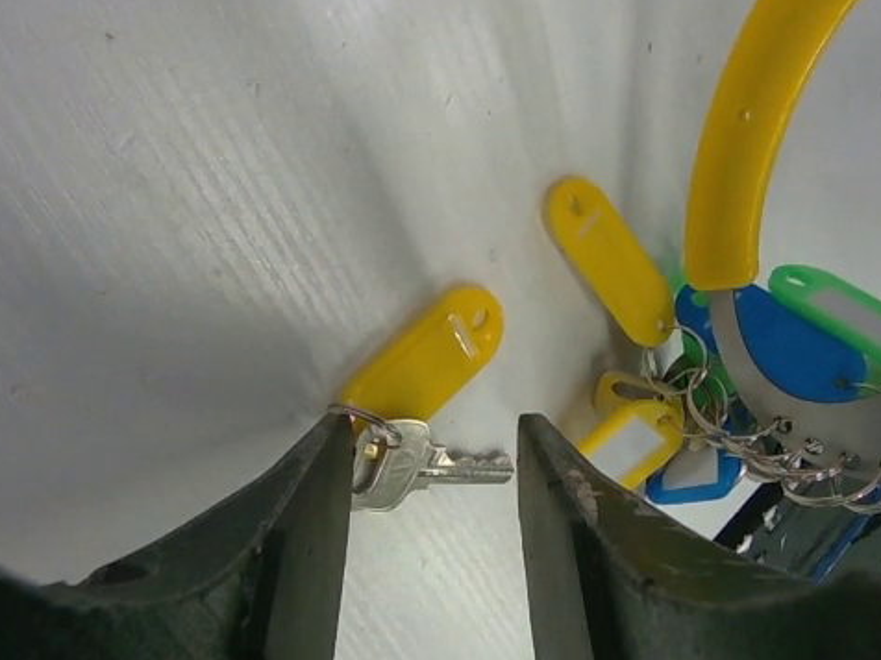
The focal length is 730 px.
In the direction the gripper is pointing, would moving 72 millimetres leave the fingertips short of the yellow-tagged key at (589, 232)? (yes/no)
No
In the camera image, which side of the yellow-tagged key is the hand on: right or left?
Left
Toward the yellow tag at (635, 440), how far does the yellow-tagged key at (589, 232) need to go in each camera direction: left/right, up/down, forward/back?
Right: 14 millimetres; down: 53 millimetres; forward: 11 millimetres
